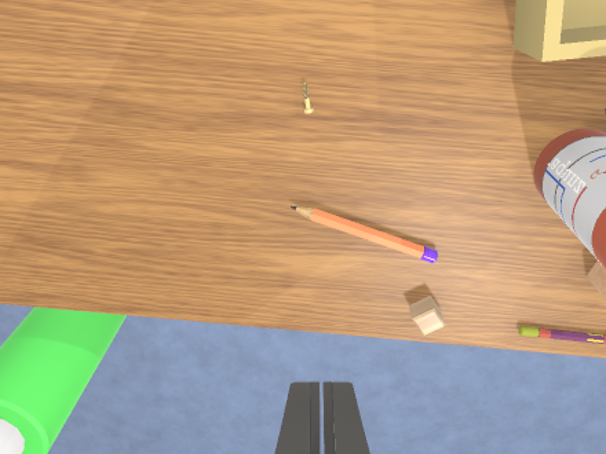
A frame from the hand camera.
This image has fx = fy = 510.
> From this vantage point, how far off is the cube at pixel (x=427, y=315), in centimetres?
36.1 centimetres.
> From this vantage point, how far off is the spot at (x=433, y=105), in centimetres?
30.7 centimetres.
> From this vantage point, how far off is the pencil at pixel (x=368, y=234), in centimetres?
34.2 centimetres.
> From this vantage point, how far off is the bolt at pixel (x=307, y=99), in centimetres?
30.5 centimetres.
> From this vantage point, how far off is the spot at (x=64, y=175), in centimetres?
34.3 centimetres.
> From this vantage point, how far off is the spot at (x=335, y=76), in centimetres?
30.1 centimetres.
